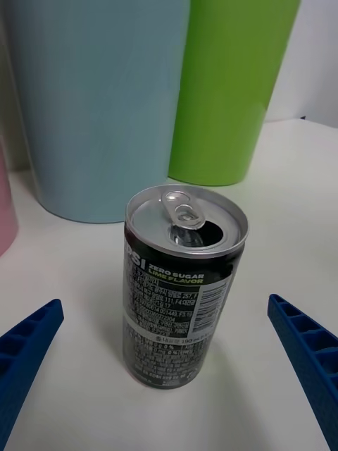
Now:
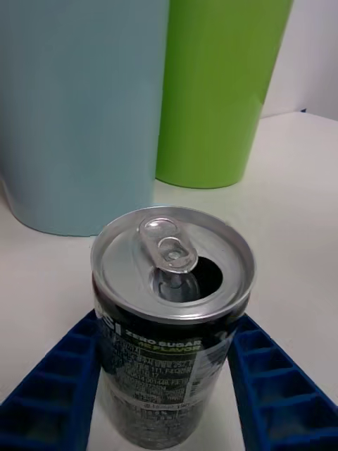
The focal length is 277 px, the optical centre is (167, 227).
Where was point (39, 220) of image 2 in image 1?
[63, 208]
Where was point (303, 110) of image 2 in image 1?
[303, 118]
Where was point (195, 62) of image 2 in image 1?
[206, 70]
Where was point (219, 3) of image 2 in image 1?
[229, 20]
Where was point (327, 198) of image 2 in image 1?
[323, 198]
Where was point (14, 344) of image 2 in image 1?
hidden
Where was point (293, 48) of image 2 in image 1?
[295, 58]
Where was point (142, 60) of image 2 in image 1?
[163, 68]
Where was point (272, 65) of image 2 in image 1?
[275, 75]
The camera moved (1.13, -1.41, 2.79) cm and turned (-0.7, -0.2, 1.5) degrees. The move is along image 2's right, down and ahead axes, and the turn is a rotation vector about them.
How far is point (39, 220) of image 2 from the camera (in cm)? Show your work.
Match in image 1: (63, 208)
Lens distortion: small
With the camera's turn undone = (63, 208) rotated by (0.7, 0.2, -1.5) degrees = (64, 207)
Disparity in x = 64 - 39 = 25 px
Pixels from centre = 64 - 167 = -103 px
Depth = (focal length * move right - pixels from centre * move ahead) / disparity = (277 * 1.13 - (-103) * 2.79) / 25 = (313.01 - (-287.37)) / 25 = 600.38 / 25 = 24.0 cm
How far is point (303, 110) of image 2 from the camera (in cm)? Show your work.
Match in image 1: (303, 118)
Lens distortion: small
With the camera's turn undone = (303, 118) rotated by (0.7, 0.2, -1.5) degrees = (302, 110)
Disparity in x = 302 - 303 = -1 px, too small to triangulate
Depth by eye: about 76.2 cm
